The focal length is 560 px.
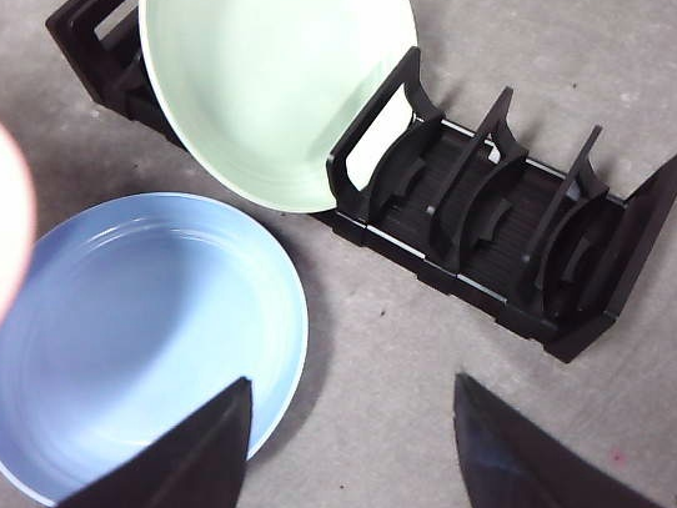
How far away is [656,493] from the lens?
311mm

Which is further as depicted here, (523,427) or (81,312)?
(81,312)

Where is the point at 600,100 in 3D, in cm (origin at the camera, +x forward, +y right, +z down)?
(43.1, 20.0, -11.8)

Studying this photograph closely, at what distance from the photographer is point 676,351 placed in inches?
13.57

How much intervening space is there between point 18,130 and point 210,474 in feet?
1.426

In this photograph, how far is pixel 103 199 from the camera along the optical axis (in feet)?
1.353

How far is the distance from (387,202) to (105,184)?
0.679 feet

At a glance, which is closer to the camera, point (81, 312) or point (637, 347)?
point (637, 347)

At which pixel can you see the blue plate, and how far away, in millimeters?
(129, 337), 361 millimeters

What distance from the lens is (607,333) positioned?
1.154ft

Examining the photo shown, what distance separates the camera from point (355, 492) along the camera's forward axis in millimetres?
319

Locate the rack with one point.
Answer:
[516, 236]

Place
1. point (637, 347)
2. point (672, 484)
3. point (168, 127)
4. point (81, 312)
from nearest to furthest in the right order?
point (672, 484) → point (637, 347) → point (81, 312) → point (168, 127)

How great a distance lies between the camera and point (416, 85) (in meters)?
0.391

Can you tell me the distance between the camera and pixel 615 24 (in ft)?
1.520

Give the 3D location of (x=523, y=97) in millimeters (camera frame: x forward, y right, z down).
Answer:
(436, 144, -121)

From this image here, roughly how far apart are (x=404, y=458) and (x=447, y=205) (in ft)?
0.537

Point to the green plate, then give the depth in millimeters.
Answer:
[265,73], 361 millimeters

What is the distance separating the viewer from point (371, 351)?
1.165 ft

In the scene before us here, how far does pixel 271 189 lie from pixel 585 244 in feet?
0.677
